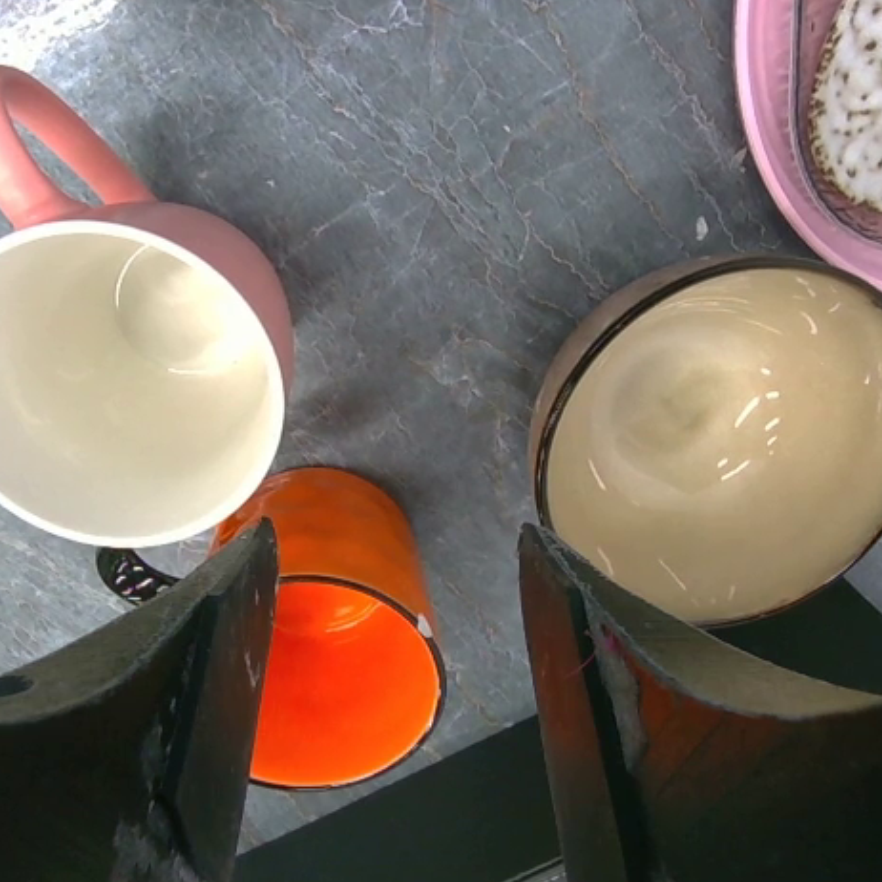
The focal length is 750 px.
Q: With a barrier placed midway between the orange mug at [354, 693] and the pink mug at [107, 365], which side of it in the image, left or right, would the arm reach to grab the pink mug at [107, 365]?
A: Left.
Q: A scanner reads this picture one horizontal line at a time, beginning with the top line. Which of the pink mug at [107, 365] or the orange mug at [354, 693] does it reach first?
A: The pink mug.
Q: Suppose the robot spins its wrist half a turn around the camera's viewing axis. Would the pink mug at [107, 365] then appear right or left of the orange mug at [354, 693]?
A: Right.
